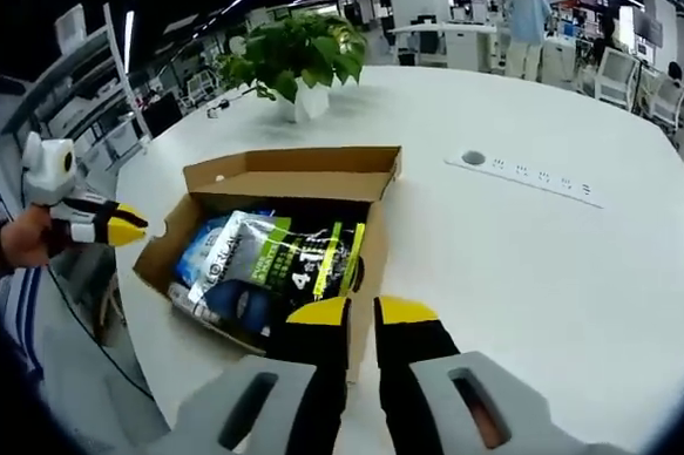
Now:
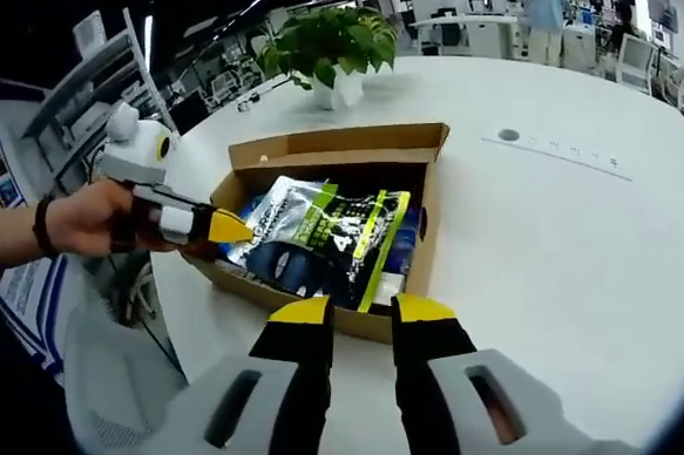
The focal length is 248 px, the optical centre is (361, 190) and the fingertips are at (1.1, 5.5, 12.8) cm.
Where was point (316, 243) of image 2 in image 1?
[274, 281]
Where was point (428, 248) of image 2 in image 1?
[370, 288]
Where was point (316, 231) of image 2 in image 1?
[273, 269]
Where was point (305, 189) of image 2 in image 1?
[259, 224]
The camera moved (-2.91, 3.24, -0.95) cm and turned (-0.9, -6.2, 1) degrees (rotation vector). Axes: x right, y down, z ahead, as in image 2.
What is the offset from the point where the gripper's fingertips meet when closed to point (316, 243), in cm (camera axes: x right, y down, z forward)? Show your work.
Same point in image 1: (274, 281)
Lens distortion: too large to triangulate
Depth: about 21.2 cm
Right of the camera: about -4.0 cm
Down from the camera: about 4.7 cm
From the fingertips = (right, down, depth) - fingertips = (-4.0, 4.7, 21.2) - (1.1, 5.5, 12.8) = (-5.1, -0.8, 8.4) cm
Between the fingers? no
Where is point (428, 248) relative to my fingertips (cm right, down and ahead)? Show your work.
Same point in image 1: (370, 288)
Lens distortion: too large to triangulate
Depth: about 21.2 cm
Right of the camera: about 6.0 cm
Down from the camera: about 5.2 cm
From the fingertips = (right, down, depth) - fingertips = (6.0, 5.2, 21.2) - (1.1, 5.5, 12.8) = (4.9, -0.3, 8.4) cm
Between the fingers? no
